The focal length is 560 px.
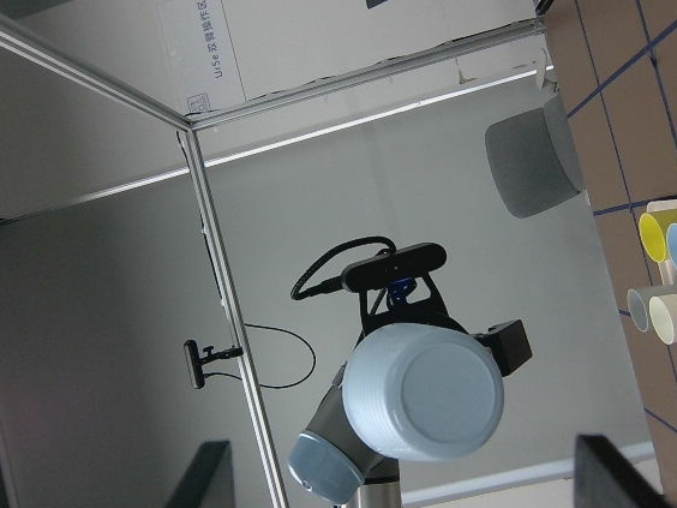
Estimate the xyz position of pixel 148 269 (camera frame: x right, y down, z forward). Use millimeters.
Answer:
(-888, 73, 2645)

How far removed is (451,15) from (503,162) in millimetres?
774

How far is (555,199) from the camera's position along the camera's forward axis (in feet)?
6.824

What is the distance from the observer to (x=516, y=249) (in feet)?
7.804

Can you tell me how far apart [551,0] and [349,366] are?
3.609 ft

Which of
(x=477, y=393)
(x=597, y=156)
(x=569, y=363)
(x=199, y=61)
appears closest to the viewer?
(x=477, y=393)

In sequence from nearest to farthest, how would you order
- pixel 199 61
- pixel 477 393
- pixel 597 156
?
pixel 477 393 → pixel 597 156 → pixel 199 61

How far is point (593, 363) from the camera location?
2.320 metres

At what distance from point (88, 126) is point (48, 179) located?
32.3 cm

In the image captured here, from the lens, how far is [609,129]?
1084mm

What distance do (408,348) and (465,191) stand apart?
213.3 cm

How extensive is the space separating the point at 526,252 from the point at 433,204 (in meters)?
0.446

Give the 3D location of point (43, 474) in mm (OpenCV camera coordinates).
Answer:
(-1419, 1065, 2741)

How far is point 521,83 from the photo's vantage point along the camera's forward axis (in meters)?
2.372

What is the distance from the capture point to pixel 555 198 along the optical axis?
6.807 ft

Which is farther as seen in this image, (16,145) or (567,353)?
(16,145)

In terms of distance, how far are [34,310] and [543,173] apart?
240.3cm

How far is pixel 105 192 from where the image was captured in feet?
8.771

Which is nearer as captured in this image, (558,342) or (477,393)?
(477,393)

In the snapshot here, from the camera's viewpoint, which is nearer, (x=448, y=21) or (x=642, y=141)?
(x=642, y=141)

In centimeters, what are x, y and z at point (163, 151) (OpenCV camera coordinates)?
(-81.2, -47.6, 262.8)

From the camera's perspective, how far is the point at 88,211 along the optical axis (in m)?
2.695

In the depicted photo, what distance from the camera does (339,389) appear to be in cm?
57.1
